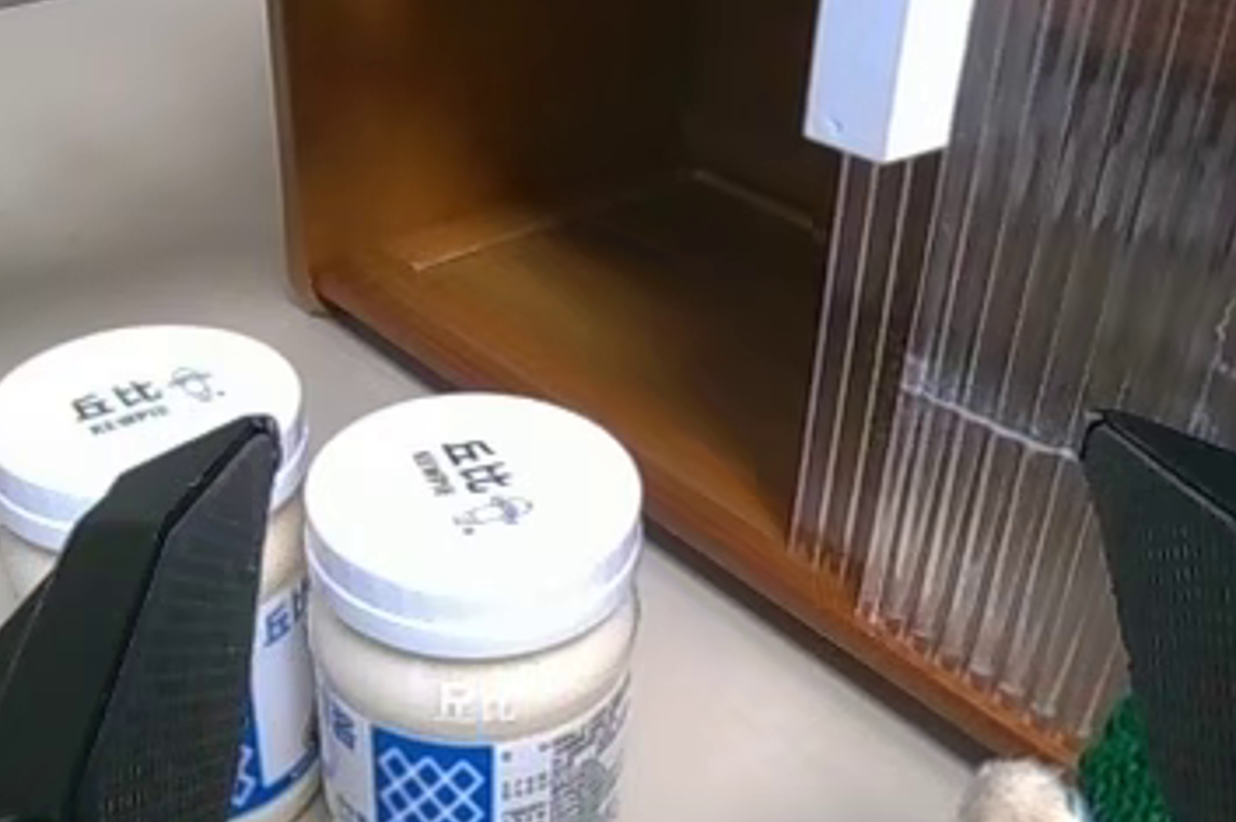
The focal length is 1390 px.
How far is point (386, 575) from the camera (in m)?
0.204
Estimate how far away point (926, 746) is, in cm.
28.8
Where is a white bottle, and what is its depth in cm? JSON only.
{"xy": [474, 522], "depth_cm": 21.4}
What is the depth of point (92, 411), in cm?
23.4
